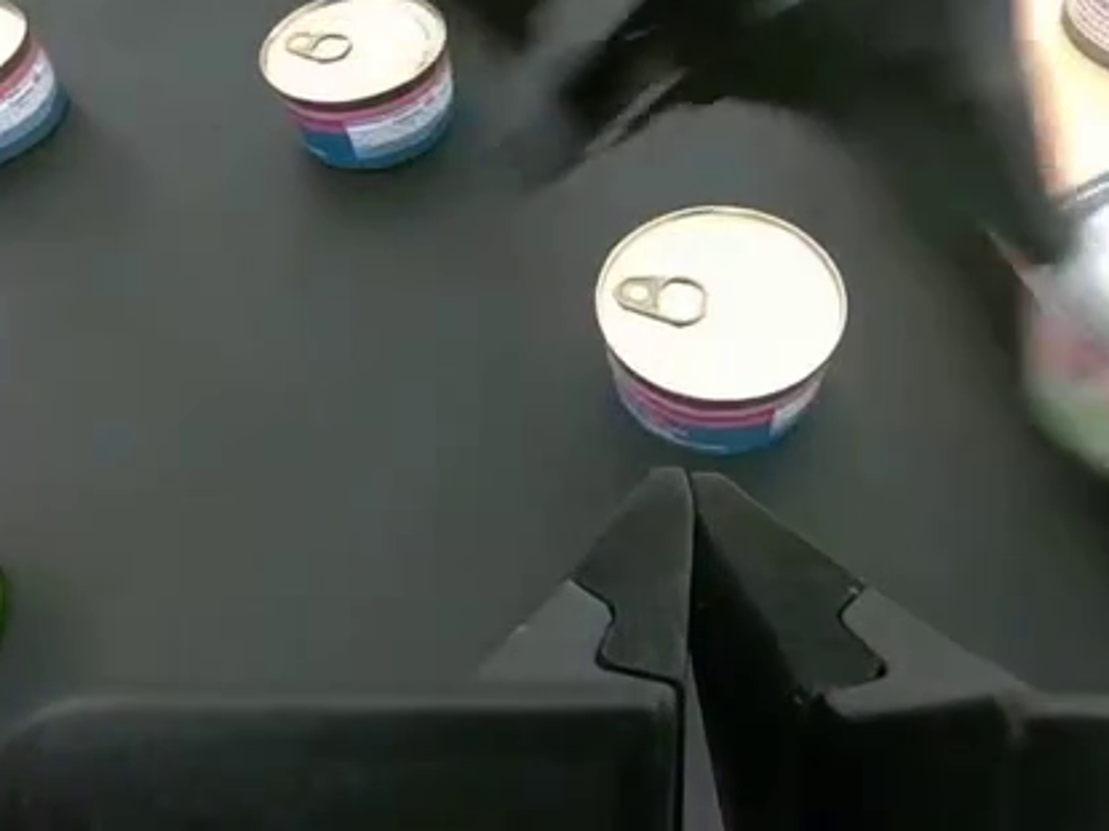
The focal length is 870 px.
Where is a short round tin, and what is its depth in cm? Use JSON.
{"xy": [354, 54], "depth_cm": 39.6}
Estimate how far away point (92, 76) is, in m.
0.468
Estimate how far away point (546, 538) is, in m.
0.297
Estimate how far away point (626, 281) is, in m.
0.306
